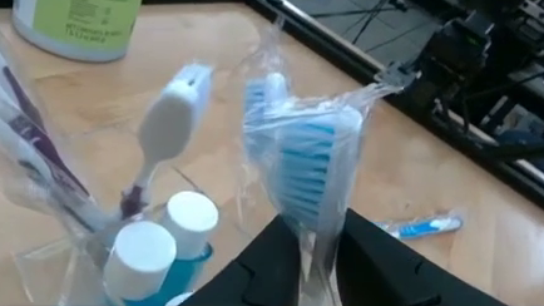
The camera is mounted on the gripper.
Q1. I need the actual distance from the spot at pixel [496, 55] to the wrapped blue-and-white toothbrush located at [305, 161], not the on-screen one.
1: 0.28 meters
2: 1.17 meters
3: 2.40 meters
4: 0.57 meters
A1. 2

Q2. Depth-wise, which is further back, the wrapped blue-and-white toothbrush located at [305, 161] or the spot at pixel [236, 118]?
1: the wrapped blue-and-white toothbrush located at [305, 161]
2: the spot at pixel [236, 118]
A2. 2

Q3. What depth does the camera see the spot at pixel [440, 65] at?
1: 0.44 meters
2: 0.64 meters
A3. 2

